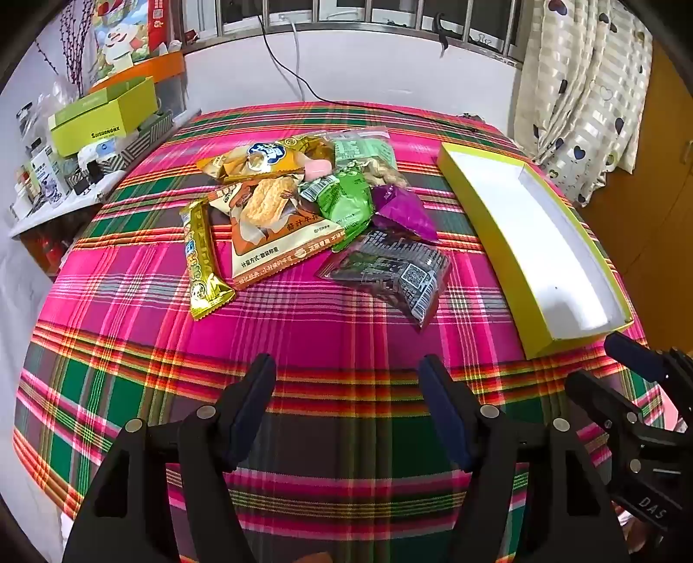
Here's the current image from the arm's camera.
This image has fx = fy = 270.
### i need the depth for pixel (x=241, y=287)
17.9 cm

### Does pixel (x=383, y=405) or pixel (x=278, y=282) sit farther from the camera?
pixel (x=278, y=282)

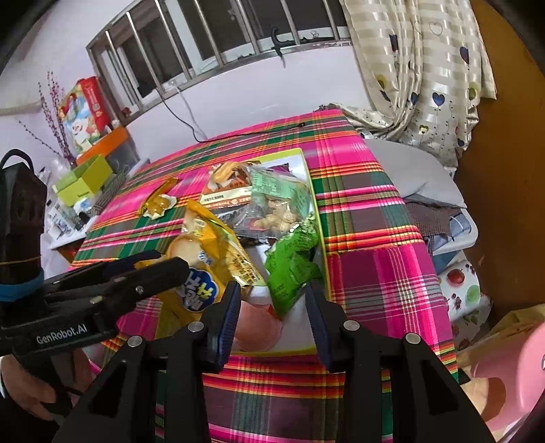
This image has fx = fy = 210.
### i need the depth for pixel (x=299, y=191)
21.4 cm

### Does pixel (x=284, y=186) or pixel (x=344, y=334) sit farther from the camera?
pixel (x=284, y=186)

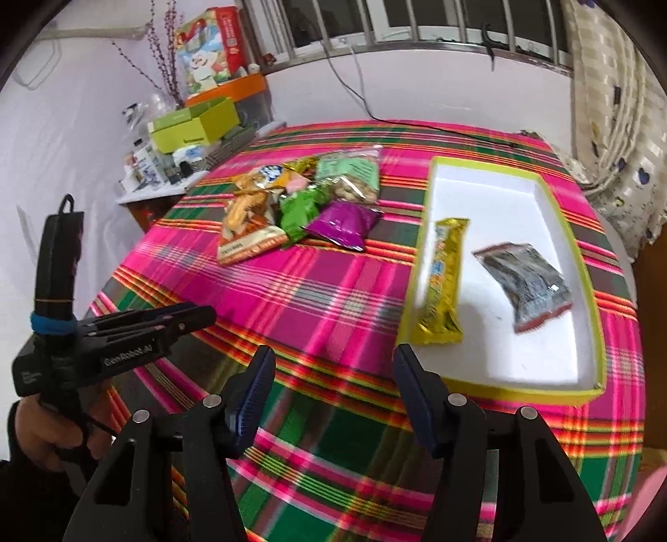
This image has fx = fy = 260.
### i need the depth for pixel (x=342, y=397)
16.2 cm

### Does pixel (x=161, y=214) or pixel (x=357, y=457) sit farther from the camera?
pixel (x=161, y=214)

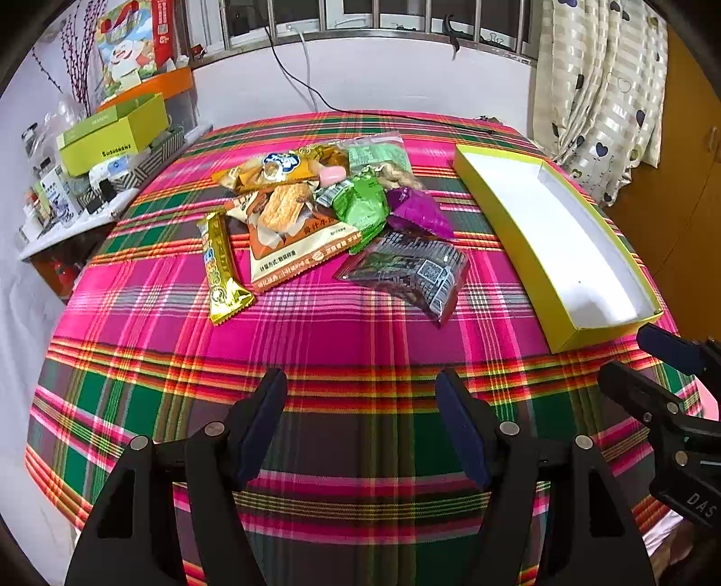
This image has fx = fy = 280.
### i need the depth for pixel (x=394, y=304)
19.4 cm

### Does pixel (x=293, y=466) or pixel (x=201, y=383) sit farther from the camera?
pixel (x=201, y=383)

